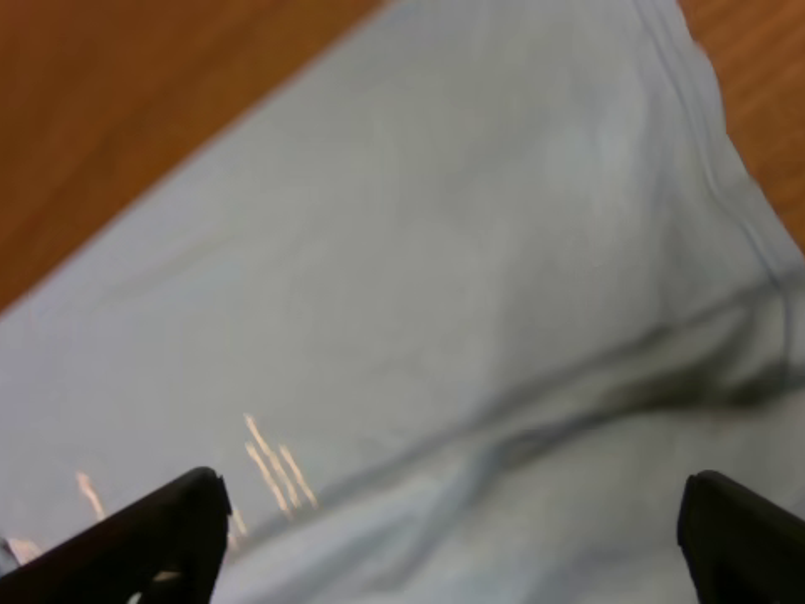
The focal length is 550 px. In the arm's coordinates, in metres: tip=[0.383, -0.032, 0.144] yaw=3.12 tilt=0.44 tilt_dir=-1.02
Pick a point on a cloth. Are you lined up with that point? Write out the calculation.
Cloth: pixel (460, 284)
Spot straight below the gripper: (539, 358)
Error right in the image: about -0.037 m
Error up in the image: about 0.032 m
Image right, in the arm's axes = (cos(yaw), sin(yaw)) = (cos(3.12), sin(3.12)) = (-1.000, 0.022)
Image up, in the arm's axes = (-sin(yaw), cos(yaw)) = (-0.022, -1.000)
Move = error right * image right + error up * image up = -0.037 * (-1.000, 0.022) + 0.032 * (-0.022, -1.000) = (0.036, -0.033) m
New position = tip + move = (0.383, -0.032) + (0.036, -0.033) = (0.419, -0.065) m
Distance to move = sqrt(0.036^2 + (-0.033)^2) = 0.049 m
Lined up (within 0.02 m)? 0.049 >= 0.02, so no
